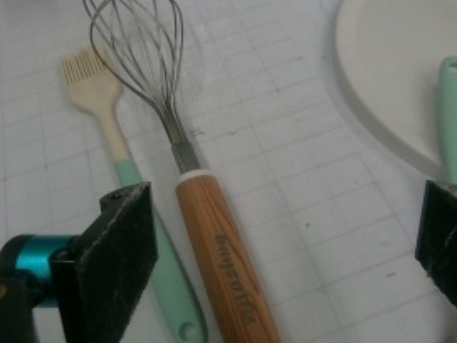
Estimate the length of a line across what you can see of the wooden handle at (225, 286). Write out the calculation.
Real span: about 2.1 cm
Edges: (209, 293), (256, 275)
Span in pixels = sqrt((256 - 209)^2 + (293 - 275)^2) = 50 px
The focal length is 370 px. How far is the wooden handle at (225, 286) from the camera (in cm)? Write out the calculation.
Distance from the camera = focal length * real span / span in pixels = 370 * 2.1 / 50 = 15.5 cm
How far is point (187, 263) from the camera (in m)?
0.177
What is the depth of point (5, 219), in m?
0.195
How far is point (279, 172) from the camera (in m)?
0.196
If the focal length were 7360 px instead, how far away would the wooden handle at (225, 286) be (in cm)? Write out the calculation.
Distance from the camera = focal length * real span / span in pixels = 7360 * 2.1 / 50 = 309.1 cm
